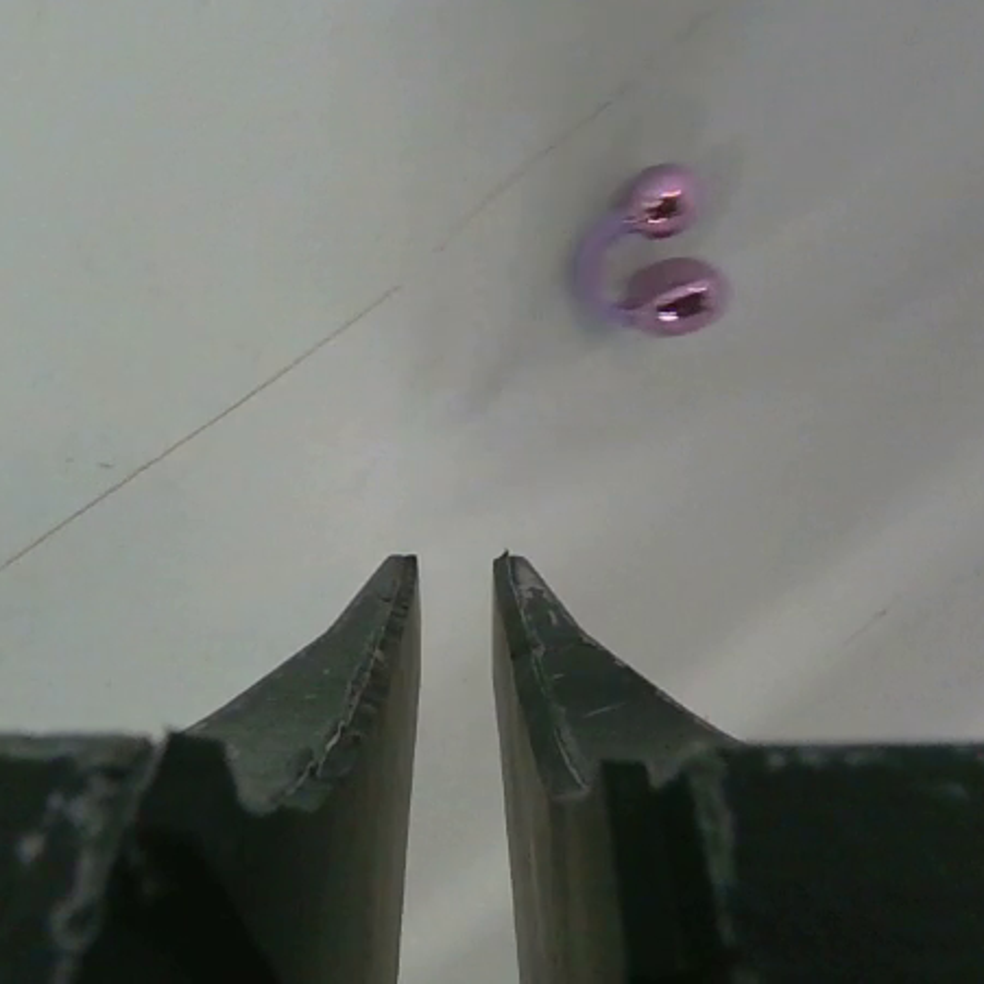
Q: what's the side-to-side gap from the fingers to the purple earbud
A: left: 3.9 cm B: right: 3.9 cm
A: B: right: 3.9 cm
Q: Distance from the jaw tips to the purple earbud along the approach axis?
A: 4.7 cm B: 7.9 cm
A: A: 4.7 cm
